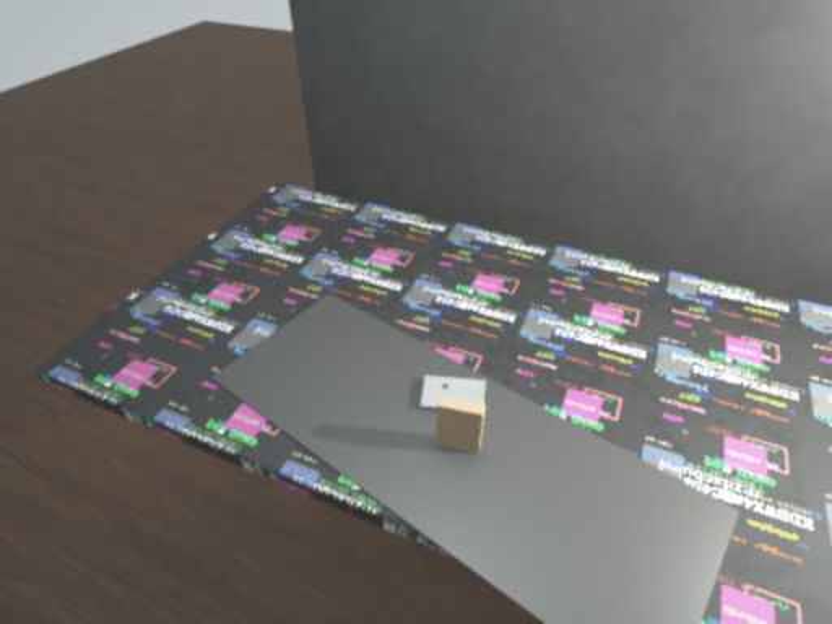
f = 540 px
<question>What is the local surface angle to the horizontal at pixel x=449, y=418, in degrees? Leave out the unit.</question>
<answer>90</answer>
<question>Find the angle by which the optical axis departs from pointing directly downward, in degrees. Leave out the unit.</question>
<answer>49</answer>
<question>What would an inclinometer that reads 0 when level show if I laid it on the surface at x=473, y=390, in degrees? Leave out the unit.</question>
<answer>0</answer>
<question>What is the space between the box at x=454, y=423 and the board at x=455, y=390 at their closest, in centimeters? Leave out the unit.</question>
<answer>3.3</answer>
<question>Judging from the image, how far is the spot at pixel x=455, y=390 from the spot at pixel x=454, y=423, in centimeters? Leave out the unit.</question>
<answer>8.3</answer>
